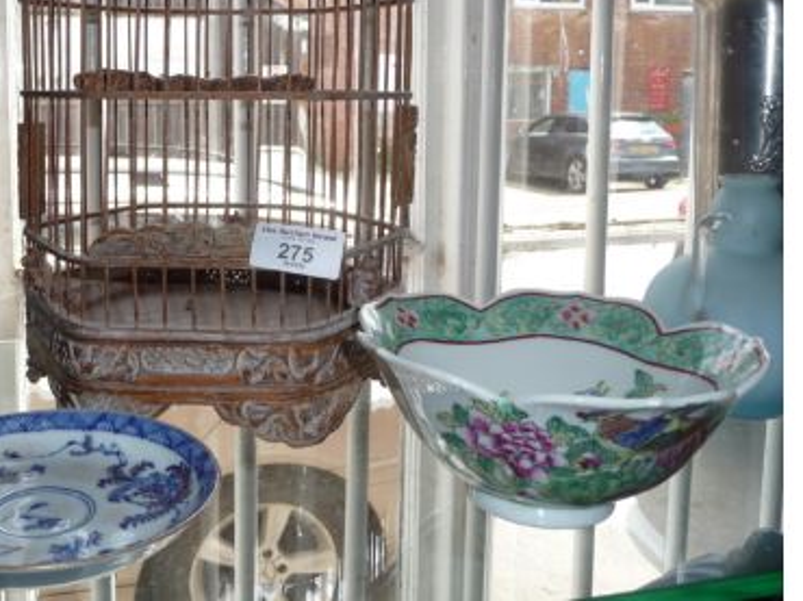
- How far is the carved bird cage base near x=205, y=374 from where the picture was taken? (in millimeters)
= 802
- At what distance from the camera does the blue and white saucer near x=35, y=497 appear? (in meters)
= 0.70
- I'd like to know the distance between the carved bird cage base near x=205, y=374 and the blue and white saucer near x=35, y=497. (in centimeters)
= 14
